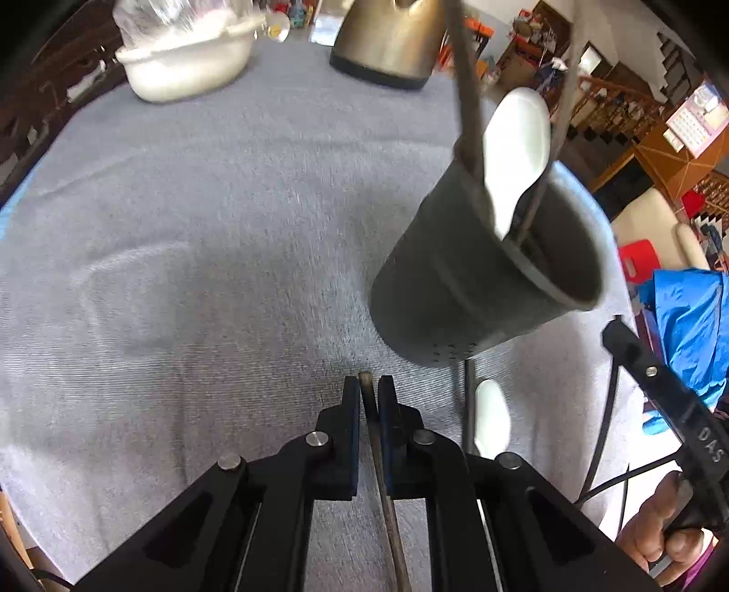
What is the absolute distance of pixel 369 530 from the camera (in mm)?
106

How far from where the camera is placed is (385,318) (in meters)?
0.137

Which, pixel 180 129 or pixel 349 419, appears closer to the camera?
pixel 349 419

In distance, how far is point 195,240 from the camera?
13.5 centimetres

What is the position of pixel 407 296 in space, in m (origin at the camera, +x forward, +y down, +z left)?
(0.119, -0.007, -0.019)

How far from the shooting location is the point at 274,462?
6.5 cm

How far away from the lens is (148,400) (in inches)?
3.88

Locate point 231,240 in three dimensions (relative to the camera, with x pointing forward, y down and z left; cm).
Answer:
(14.1, -4.1, 7.5)

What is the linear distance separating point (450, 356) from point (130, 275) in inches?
7.07

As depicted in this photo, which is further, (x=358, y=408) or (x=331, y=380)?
(x=331, y=380)

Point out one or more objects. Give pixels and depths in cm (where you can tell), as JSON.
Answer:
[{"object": "dark utensil holder", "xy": [483, 283], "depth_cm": 8.4}, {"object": "white spoon", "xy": [515, 150]}]

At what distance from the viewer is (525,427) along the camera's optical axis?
0.151 m

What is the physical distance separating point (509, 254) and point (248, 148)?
0.639 ft

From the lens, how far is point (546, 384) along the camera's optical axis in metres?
0.169

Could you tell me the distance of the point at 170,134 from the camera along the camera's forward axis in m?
0.158

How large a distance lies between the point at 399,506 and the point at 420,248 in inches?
4.81

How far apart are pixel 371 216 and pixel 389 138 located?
108mm

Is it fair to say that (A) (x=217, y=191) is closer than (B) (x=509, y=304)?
No
